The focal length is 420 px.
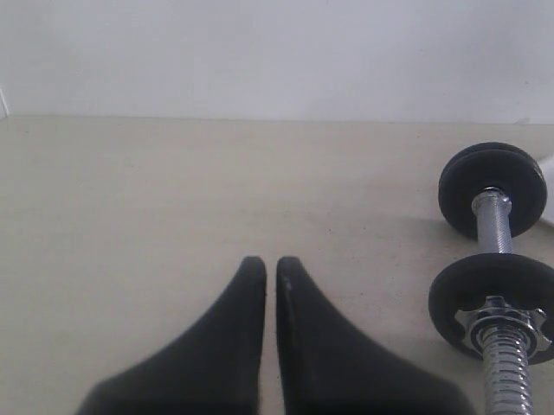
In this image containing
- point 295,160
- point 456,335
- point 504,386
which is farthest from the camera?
point 295,160

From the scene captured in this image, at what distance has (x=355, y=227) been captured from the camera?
42.7 cm

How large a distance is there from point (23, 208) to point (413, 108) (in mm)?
526

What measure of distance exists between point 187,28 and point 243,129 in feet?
0.519

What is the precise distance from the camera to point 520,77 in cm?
59.9

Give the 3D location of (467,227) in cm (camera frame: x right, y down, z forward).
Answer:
(18.2, 3.8, 40.8)

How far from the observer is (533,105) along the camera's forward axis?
0.621m

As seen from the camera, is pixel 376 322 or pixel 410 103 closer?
pixel 376 322

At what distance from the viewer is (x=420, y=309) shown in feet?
1.102

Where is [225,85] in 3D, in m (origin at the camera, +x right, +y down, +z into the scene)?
(-0.075, -0.156, 0.642)

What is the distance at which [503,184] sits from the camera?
38.7 cm

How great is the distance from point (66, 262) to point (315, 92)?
1.354ft

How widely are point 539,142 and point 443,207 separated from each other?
0.285 metres

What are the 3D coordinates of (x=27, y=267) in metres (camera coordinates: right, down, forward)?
(-0.217, 0.069, 0.376)

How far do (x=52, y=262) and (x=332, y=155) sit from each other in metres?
0.346

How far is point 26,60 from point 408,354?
0.635m

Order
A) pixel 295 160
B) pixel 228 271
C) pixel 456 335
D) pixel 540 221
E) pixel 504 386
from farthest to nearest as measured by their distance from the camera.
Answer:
pixel 295 160, pixel 540 221, pixel 228 271, pixel 456 335, pixel 504 386

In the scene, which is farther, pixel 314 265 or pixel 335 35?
pixel 335 35

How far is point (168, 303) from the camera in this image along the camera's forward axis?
341 millimetres

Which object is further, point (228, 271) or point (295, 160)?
point (295, 160)

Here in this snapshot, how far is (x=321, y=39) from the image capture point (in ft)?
1.957

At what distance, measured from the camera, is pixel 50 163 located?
0.537m

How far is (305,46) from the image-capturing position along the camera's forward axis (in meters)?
0.604
